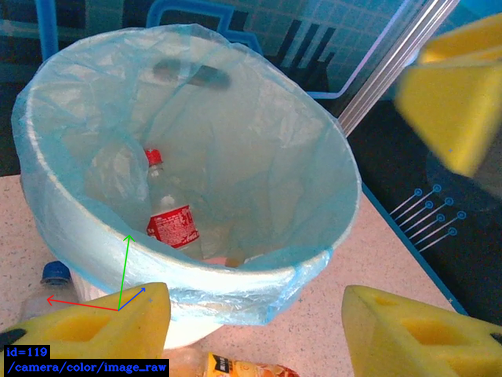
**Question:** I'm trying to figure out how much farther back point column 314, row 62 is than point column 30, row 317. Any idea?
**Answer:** roughly 27.3 cm

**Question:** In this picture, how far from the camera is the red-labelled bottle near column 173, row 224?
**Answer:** roughly 37.2 cm

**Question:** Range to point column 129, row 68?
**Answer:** roughly 29.0 cm

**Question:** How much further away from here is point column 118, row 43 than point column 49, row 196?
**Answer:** roughly 10.4 cm

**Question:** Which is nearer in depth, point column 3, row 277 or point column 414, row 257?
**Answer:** point column 3, row 277

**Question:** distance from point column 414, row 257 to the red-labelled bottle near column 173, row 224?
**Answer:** roughly 60.4 cm

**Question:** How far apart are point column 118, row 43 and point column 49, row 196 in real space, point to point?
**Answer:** roughly 17.0 cm

